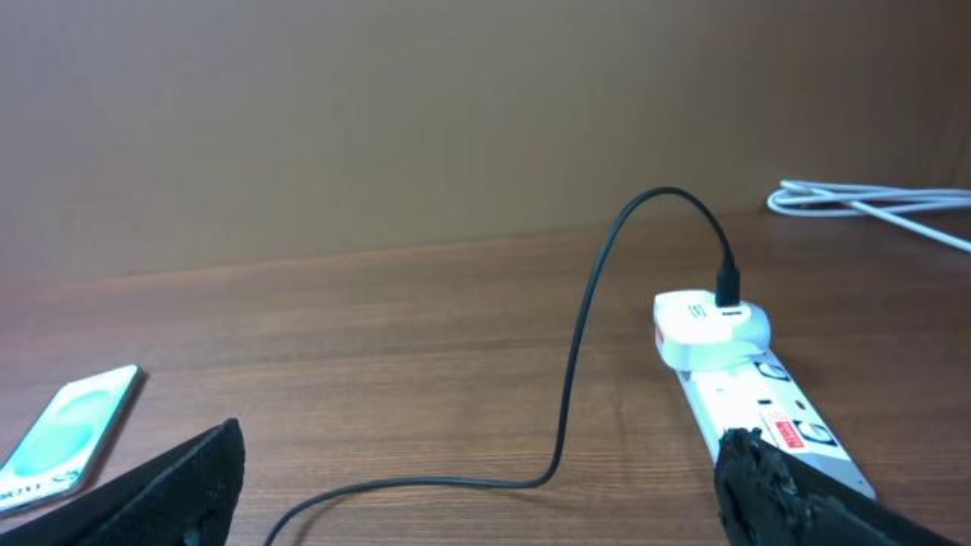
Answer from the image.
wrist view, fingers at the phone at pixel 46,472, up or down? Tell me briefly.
In the picture, down.
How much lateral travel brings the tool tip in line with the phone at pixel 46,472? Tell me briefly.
Roughly 31.3 centimeters left.
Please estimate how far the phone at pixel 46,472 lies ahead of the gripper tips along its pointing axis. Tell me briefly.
18.4 centimeters ahead.
